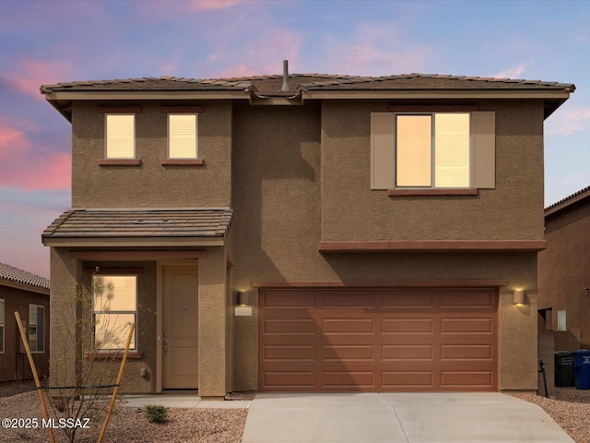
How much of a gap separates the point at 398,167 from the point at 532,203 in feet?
9.20

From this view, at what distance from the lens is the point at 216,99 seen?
1677 cm

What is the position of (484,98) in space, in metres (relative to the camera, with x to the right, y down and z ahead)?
(3.83, -2.49, 16.84)

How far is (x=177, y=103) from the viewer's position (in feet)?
56.0

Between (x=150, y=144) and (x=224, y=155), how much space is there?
5.09 ft

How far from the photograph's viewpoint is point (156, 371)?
16.8 metres

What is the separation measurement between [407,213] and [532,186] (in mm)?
2635

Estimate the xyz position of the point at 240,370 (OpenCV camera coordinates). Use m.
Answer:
(-1.13, 3.07, 17.19)

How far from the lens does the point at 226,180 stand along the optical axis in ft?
55.3

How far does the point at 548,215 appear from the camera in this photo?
25.5 metres

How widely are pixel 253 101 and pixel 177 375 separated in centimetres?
579

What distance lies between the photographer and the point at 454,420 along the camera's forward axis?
1369 centimetres

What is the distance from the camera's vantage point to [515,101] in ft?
56.2

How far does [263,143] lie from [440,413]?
22.0ft

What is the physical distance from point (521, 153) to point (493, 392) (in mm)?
4936

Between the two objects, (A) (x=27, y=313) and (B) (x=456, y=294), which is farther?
(A) (x=27, y=313)

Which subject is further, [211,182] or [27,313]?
[27,313]

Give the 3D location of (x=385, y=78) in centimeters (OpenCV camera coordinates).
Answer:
(193, -303, 1773)

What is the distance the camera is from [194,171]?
1694 centimetres

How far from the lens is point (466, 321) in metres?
17.4
